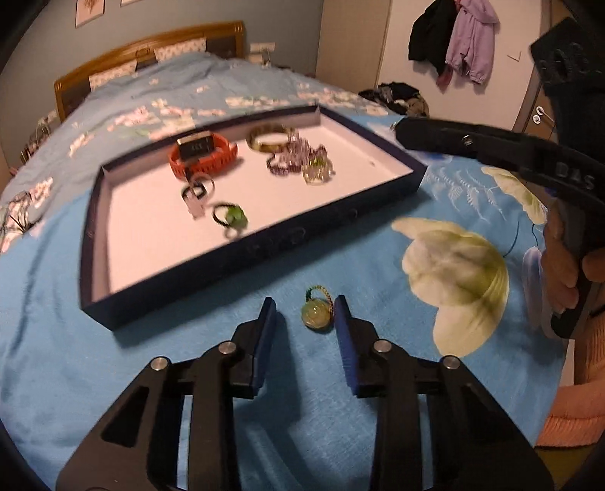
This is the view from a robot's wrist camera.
<question>Which of these is closer to the viewer: the orange watch at column 206, row 159 or pixel column 129, row 240? Return JSON.</question>
<answer>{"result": "pixel column 129, row 240"}</answer>
<question>Give the depth of the dark blue tray at column 190, row 275 relative to the camera. Report lengths in millimetres. Return JSON.</question>
<answer>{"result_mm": 118}</answer>
<question>How far back from the lens is the wall at column 410, row 70, in millimetres? Return JSON.</question>
<answer>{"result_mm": 1264}</answer>
<question>Which lies at a shorter distance from the camera: the green bead pendant at column 317, row 312 or pixel column 138, row 83? Return JSON.</question>
<answer>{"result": "green bead pendant at column 317, row 312"}</answer>
<question>What's the distance from my viewpoint to pixel column 281, row 386, in millimetres? Return JSON.</question>
<answer>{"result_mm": 103}</answer>
<question>What distance separates pixel column 359, row 302 from the camera, in millimetres? Return JSON.</question>
<answer>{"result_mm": 139}</answer>
<question>Depth of pixel column 205, row 316 from the viewer, in millimetres? Return JSON.</question>
<answer>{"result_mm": 123}</answer>
